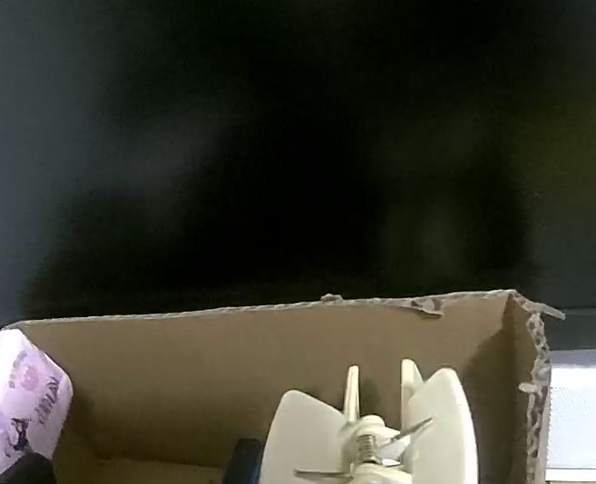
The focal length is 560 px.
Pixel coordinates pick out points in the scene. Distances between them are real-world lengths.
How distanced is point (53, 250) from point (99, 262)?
0.075 feet

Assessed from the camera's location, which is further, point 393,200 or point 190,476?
point 190,476

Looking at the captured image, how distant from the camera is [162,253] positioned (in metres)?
0.202

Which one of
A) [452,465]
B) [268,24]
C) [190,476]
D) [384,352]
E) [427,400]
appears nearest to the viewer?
[452,465]

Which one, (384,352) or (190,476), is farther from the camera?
(190,476)

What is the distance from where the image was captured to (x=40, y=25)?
0.158 m

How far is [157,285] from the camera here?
0.697ft

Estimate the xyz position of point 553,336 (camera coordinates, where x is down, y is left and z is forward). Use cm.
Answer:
(3.1, -8.7, 17.4)

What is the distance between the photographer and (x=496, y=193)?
15.4 centimetres

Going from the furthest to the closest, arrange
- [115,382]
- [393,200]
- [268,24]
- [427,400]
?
[115,382] → [393,200] → [268,24] → [427,400]

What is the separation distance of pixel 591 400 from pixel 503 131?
0.120 m

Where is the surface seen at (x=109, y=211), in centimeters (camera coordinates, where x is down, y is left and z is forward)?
(-1.2, 6.9, 19.6)

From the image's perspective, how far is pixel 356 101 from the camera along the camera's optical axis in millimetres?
149

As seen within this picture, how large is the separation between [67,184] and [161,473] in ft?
0.535

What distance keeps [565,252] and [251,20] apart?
0.114 metres

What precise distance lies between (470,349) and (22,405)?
0.500 ft

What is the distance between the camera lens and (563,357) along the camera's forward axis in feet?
0.655

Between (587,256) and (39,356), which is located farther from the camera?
(39,356)

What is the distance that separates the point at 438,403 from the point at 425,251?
0.068 meters

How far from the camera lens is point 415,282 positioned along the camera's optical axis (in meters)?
0.179

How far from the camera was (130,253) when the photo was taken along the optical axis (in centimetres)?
20.6

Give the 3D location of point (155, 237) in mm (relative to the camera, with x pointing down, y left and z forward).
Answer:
(-3, 51, 198)

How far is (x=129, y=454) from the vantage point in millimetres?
280
